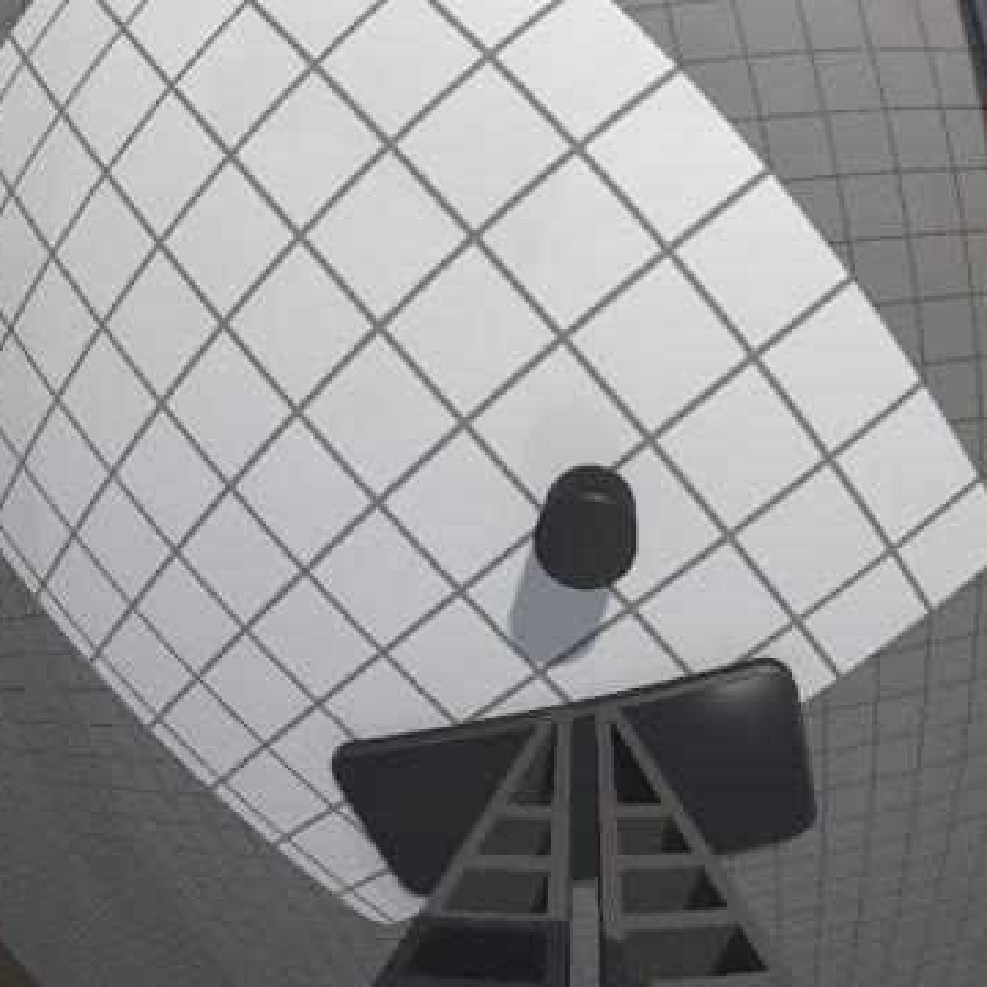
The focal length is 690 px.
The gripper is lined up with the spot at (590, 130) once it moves 2 millimetres right and 87 millimetres up.
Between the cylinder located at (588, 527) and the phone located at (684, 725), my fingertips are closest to the cylinder.
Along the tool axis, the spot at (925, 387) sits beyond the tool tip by 101 millimetres.
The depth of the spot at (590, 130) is 157 millimetres.
